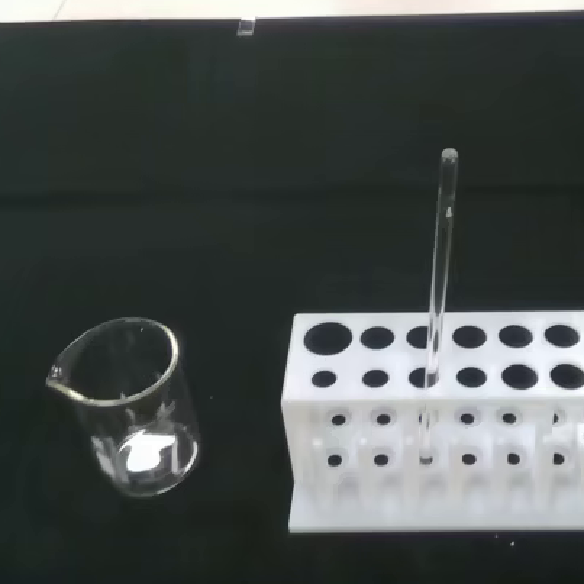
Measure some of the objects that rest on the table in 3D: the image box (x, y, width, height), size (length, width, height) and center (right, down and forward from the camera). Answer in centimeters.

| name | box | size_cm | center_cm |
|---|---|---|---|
| glass beaker | [46, 319, 154, 178] | [7.0, 6.8, 9.7] | [-9.5, 7.3, 58.2] |

